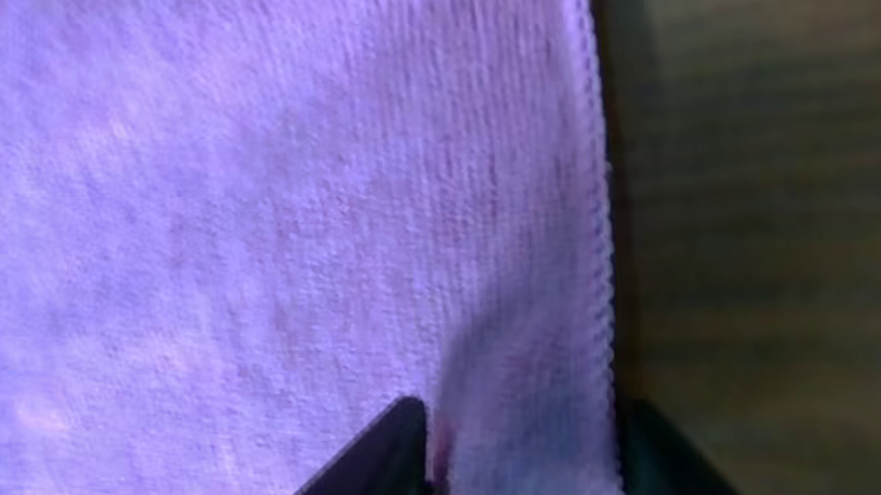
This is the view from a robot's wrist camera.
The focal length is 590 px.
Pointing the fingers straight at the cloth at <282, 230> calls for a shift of 50 mm left and 21 mm up.
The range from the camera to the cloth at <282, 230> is 120 mm.
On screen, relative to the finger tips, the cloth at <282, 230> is higher.
